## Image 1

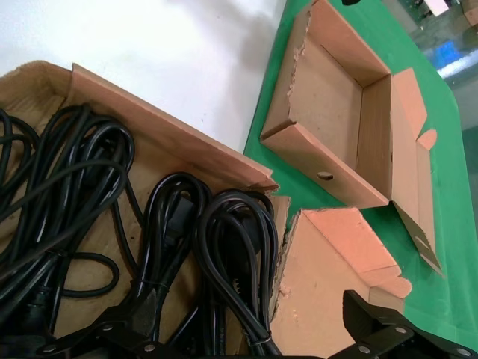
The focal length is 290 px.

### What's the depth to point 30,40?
234 mm

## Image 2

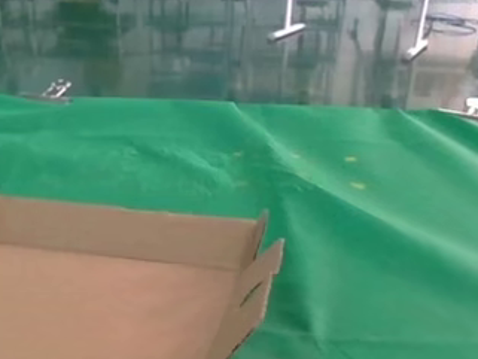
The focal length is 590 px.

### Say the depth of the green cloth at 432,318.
368 mm

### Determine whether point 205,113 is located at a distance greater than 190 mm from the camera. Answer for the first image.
Yep

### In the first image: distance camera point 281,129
300 mm

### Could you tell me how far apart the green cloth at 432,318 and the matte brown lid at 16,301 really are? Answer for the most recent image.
259 mm

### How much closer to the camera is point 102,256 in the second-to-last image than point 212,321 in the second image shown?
125 mm

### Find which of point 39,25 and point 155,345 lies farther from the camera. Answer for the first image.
Point 39,25

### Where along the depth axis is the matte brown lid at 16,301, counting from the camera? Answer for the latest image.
346 mm

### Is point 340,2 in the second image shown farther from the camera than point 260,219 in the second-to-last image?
Yep

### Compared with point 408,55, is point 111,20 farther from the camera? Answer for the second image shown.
Yep

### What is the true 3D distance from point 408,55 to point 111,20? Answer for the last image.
1891 mm

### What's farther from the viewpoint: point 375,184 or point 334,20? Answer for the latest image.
Point 334,20

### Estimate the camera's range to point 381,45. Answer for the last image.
3477 mm

